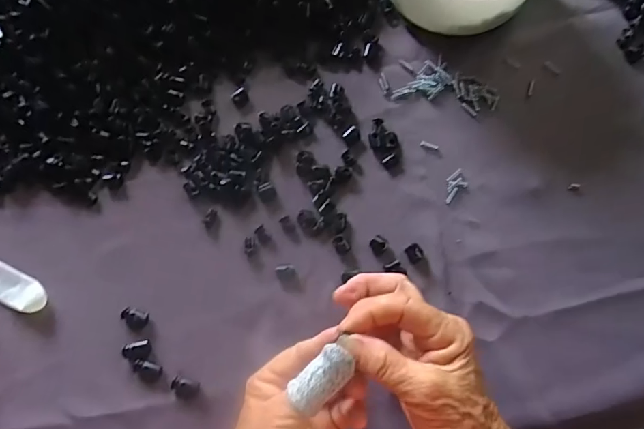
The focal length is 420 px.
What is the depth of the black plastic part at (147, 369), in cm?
33.2
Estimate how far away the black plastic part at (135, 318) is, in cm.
34.0
